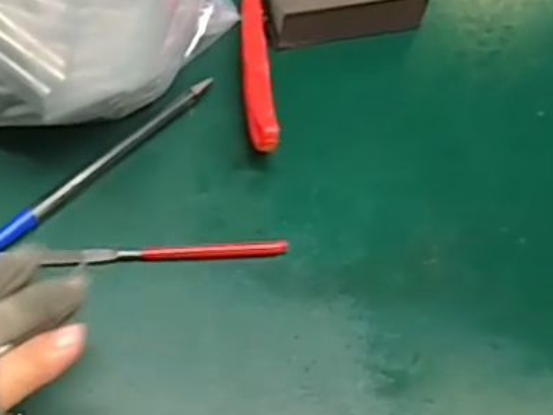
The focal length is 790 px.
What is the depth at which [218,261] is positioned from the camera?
0.349 m

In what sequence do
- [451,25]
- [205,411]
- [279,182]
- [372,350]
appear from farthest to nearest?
[451,25]
[279,182]
[372,350]
[205,411]

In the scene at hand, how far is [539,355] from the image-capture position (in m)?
0.349

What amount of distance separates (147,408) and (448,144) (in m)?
0.203

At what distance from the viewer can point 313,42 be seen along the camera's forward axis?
1.415 ft

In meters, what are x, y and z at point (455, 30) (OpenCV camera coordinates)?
(0.095, -0.095, 0.463)

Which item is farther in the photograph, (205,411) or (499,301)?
(499,301)

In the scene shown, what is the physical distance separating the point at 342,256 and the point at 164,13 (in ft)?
0.443

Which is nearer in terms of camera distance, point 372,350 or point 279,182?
point 372,350

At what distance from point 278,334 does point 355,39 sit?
0.183 metres

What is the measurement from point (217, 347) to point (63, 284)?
7.9 cm

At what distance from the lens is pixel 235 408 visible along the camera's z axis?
309 mm

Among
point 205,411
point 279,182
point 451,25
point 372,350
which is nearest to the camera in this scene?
point 205,411

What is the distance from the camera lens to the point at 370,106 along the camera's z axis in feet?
1.369

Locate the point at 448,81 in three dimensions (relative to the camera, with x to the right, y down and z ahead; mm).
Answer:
(87, -63, 436)

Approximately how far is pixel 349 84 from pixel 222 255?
126 mm

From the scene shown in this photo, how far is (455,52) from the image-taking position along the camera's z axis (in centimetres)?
45.1

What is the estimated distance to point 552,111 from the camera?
1.426ft

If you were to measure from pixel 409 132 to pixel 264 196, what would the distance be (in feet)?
0.276

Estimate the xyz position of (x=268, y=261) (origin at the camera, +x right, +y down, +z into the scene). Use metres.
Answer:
(-0.004, 0.024, 0.352)

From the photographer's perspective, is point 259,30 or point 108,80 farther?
point 259,30

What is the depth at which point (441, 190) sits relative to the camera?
393 mm

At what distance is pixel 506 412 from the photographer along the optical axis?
33.0 centimetres
